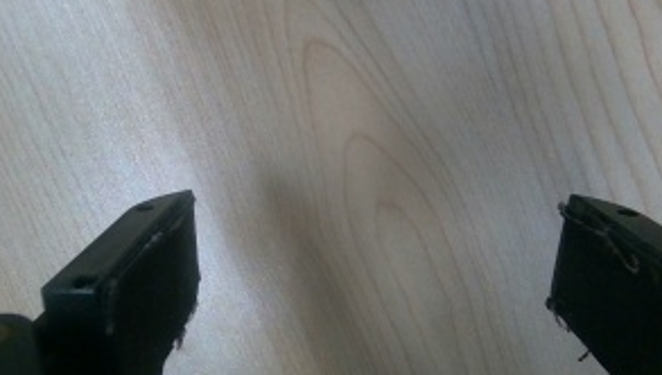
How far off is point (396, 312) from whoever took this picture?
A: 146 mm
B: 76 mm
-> A: 146 mm
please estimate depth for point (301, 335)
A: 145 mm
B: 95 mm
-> A: 145 mm
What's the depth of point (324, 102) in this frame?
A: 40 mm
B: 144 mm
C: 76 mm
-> B: 144 mm
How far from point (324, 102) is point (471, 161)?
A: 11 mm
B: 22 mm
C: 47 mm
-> C: 47 mm
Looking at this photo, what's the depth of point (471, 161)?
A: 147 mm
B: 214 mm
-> A: 147 mm
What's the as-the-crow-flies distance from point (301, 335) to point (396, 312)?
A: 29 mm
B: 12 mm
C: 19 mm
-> A: 29 mm
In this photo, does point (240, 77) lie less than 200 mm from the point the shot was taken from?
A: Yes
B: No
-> A: Yes
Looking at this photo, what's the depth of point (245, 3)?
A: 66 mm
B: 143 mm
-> B: 143 mm
